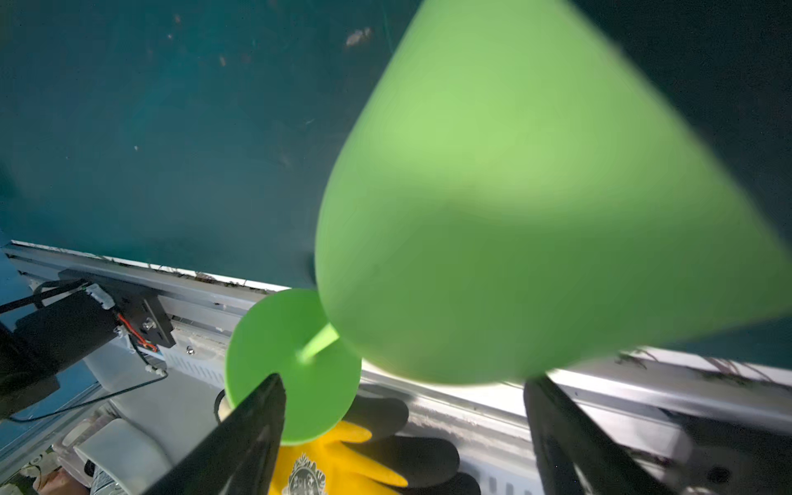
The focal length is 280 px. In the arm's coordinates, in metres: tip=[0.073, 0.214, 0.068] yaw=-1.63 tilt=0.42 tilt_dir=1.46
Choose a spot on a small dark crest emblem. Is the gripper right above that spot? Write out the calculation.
Small dark crest emblem: pixel (306, 473)
Where the gripper would land: (442, 283)
Offset right in the image ≈ -0.083 m
Offset up in the image ≈ -0.161 m
Image right, in the arm's axes = (cos(yaw), sin(yaw)) = (cos(-1.63), sin(-1.63)) = (-0.059, -0.998)
Image up, in the arm's axes = (-sin(yaw), cos(yaw)) = (0.998, -0.059)
Move = offset right × image right + offset up × image up = -0.083 × (-0.059, -0.998) + (-0.161) × (0.998, -0.059) = (-0.156, 0.092) m
Target = tip + move = (0.073, 0.214) + (-0.156, 0.092) = (-0.083, 0.306) m
Length of the move = √((-0.156)² + 0.092²) = 0.181 m
Lined up (within 0.02 m)? 0.181 ≥ 0.02, so no
